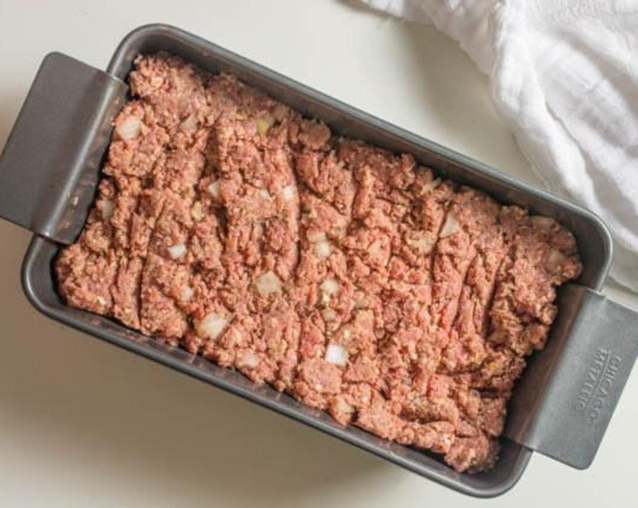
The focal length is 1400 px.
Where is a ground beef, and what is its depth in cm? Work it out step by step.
Position in the image: (316, 261)
Edge pixels: (105, 168), (522, 356)
Apparent span = √((522 - 105)² + (356 - 168)²) = 457 px
Actual span ≈ 20.5 cm
Distance = focal length × actual span / apparent span = 1400 × 20.5 / 457 = 62.8 cm
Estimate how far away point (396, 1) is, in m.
0.672
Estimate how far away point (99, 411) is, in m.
0.674
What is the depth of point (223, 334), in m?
0.623
